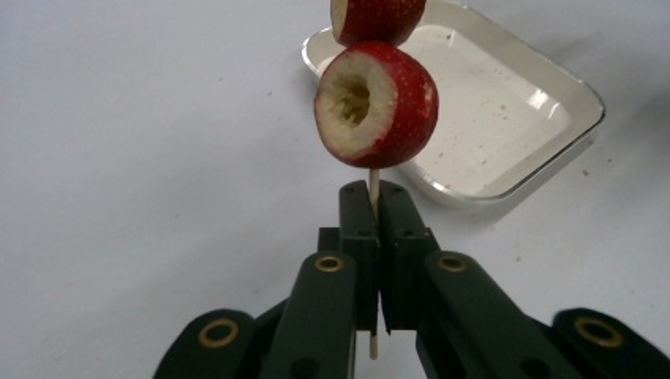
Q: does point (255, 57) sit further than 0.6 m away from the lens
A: No
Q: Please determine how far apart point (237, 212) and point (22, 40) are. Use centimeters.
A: About 18.5 cm
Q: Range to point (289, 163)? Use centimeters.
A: About 17.8 cm
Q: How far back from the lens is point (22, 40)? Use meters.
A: About 0.209 m
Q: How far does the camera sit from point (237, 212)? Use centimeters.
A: About 15.9 cm
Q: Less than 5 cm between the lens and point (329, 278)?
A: No
